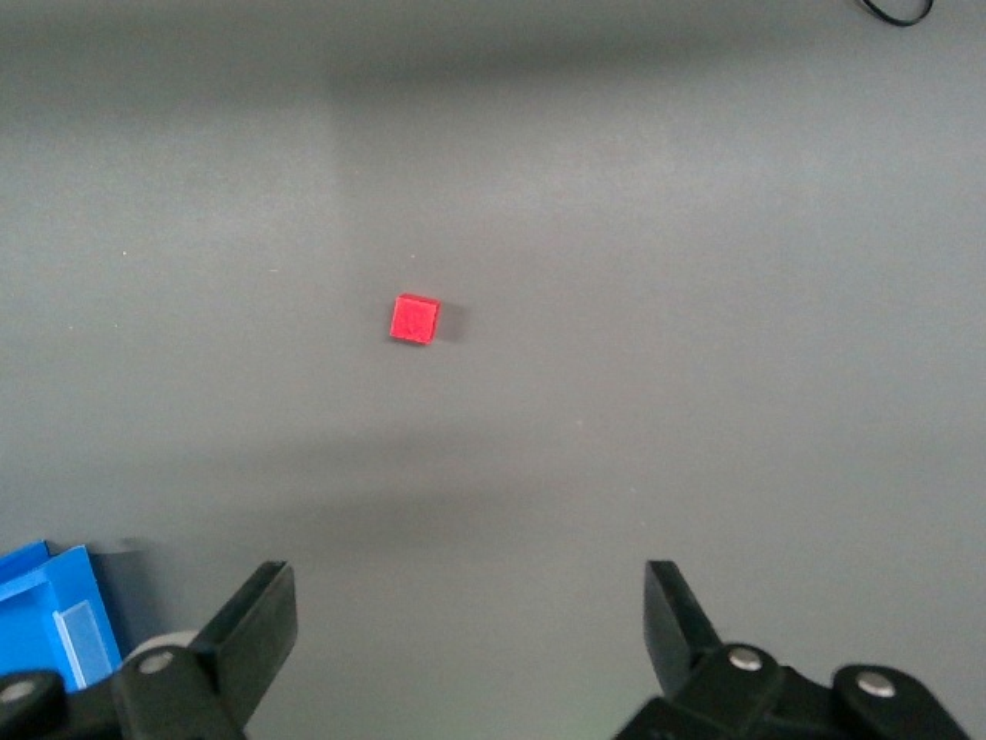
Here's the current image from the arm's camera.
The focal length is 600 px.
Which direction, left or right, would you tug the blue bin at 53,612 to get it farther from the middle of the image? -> Left.
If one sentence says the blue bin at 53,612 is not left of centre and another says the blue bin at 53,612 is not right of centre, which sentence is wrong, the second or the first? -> The first.
